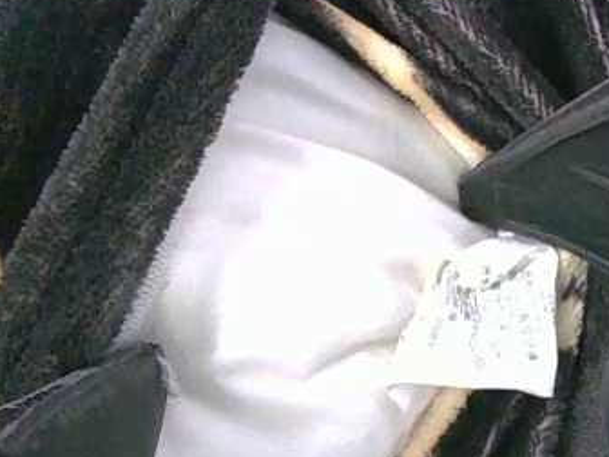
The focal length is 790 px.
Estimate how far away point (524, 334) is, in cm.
18.3
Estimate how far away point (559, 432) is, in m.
0.190
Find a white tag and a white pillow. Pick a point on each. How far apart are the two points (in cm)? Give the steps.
White tag: at (479, 336), depth ≈ 18.1 cm
White pillow: at (319, 225), depth ≈ 17.3 cm
Offset in the image plane ≈ 4.4 cm
Depth offset = 18.1 - 17.3 = 0.8 cm
Straight-line distance = √(offset in the image plane² + depth offset²) = √(4.4² + 0.8²) = 4.5 cm
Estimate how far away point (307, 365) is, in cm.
16.6
